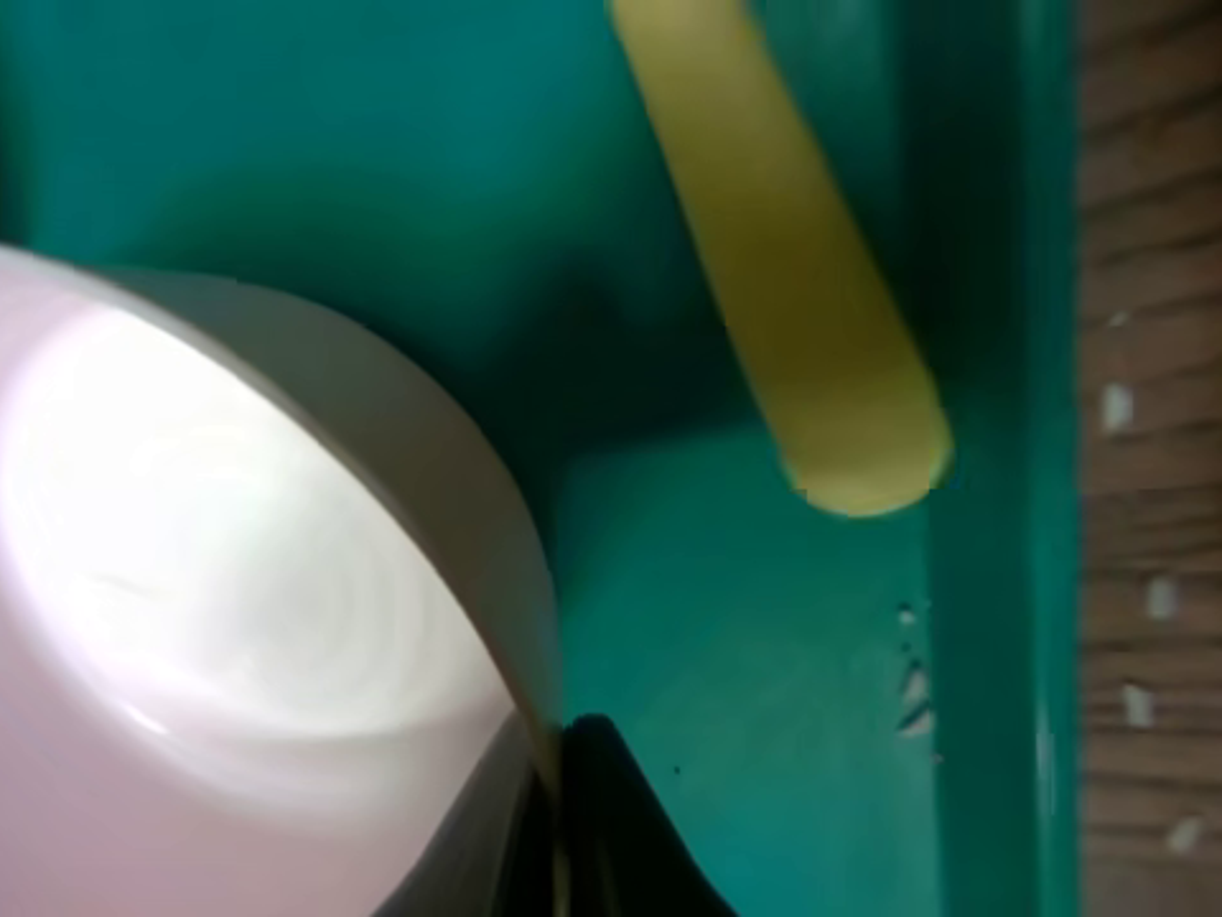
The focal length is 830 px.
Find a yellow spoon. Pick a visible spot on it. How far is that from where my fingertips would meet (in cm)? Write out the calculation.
Where the fingertips would meet: at (553, 758), depth ≈ 9.5 cm
Yellow spoon: at (836, 370), depth ≈ 10.9 cm
Ahead = object depth − fingertip depth = 10.9 − 9.5 = 1.4 cm
Right of the fingertips ≈ 3.7 cm
Down from the fingertips ≈ -4.6 cm
Distance = √(ahead² + right² + down²) = √(1.4² + 3.7² + (-4.6)²) = 6.1 cm
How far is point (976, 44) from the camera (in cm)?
9.5
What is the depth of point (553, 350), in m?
0.125
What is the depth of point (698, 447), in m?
0.124
